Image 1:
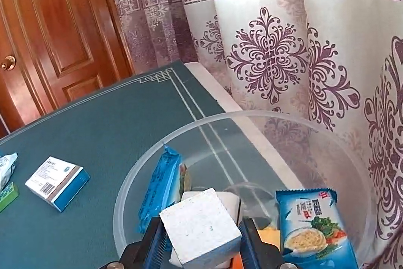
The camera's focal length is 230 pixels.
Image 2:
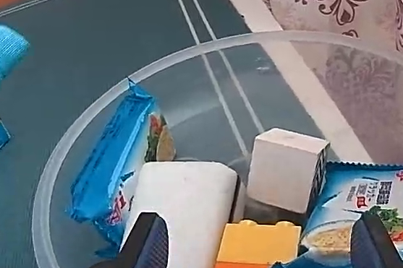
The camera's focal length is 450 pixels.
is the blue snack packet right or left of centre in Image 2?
left

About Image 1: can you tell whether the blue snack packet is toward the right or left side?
right

